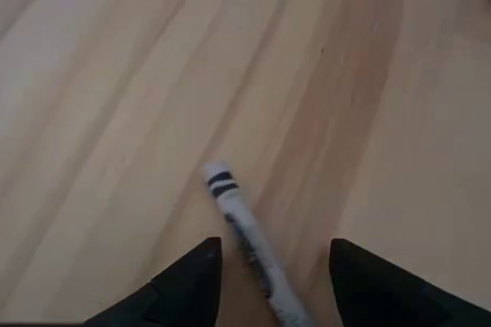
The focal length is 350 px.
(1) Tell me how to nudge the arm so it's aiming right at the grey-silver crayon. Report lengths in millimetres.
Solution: 7mm to the left, 2mm down
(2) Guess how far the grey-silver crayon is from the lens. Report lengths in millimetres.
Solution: 107mm
